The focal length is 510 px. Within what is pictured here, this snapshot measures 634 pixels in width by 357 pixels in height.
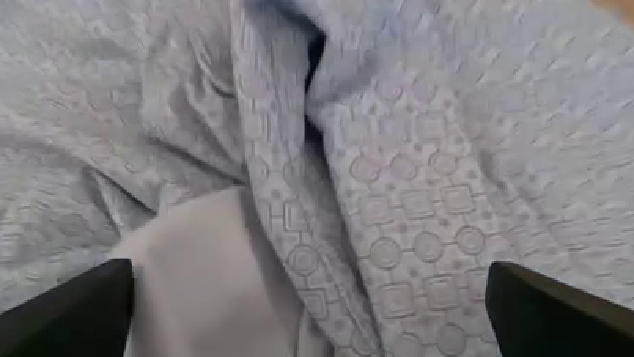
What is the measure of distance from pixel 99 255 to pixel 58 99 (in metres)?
0.056

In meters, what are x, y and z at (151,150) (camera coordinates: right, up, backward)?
(-0.052, 0.009, -0.156)

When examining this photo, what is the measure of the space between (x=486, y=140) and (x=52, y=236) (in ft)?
0.438

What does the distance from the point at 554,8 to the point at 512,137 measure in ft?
0.148

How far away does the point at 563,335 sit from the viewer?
87mm

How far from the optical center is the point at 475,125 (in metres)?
0.158

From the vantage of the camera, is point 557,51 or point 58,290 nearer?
point 58,290

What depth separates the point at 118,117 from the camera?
16.1 centimetres

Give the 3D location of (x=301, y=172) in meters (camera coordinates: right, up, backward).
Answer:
(-0.004, 0.002, -0.133)

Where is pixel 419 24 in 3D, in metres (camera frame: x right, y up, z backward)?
(0.029, 0.044, -0.150)

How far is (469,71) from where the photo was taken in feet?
0.536

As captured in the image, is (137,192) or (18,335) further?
(137,192)

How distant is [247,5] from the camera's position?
5.16 inches

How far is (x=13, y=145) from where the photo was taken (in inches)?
6.23

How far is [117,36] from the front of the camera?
0.170 meters

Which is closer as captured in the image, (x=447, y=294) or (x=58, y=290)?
(x=58, y=290)

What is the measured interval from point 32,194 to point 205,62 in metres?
0.068

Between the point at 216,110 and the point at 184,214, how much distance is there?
0.149 ft

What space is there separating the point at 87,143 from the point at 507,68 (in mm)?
133

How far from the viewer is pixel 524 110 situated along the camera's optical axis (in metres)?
0.161

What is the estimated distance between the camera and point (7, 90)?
165 millimetres
